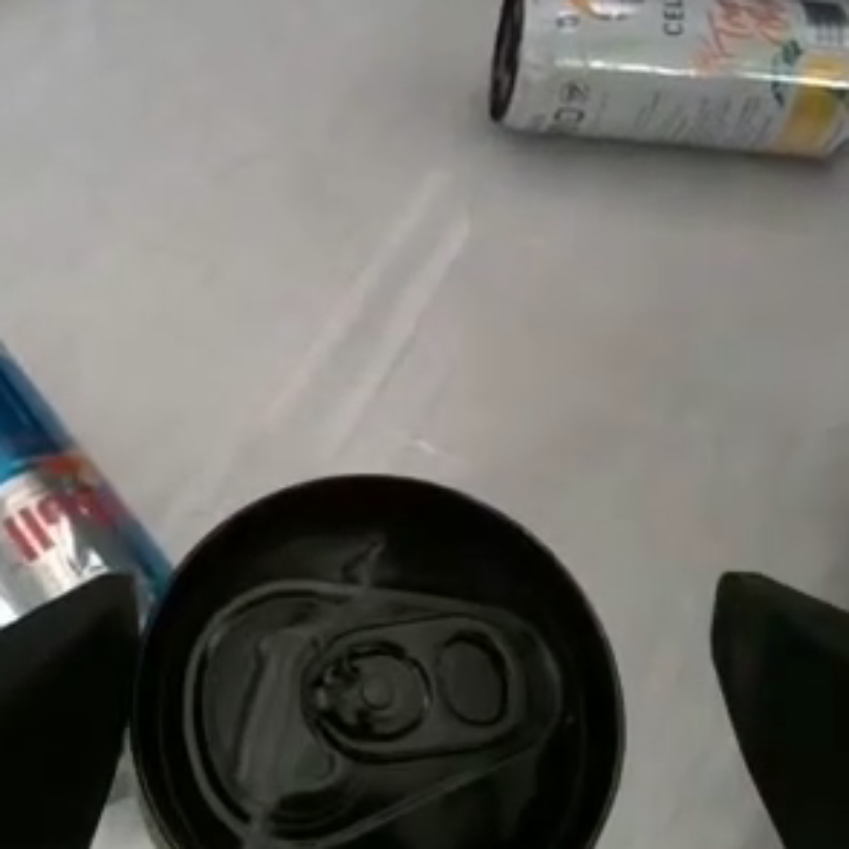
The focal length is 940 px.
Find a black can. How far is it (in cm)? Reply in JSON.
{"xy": [376, 714], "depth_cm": 9.8}
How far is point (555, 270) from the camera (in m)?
0.355
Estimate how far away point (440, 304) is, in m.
0.343
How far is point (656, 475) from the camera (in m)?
0.309
